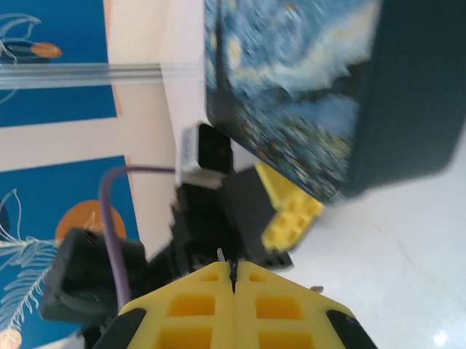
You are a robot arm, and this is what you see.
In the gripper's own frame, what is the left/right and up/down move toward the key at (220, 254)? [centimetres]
1.0 cm to the left / 6.3 cm down.
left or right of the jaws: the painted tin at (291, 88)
Right.
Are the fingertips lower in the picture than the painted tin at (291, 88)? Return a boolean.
True.
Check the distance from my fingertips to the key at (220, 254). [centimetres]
Around 10.3 cm.
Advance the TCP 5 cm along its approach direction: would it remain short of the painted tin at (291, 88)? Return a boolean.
True
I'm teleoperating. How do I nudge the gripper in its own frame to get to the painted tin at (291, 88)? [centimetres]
2.6 cm to the right / 4.8 cm up / 7.1 cm forward.
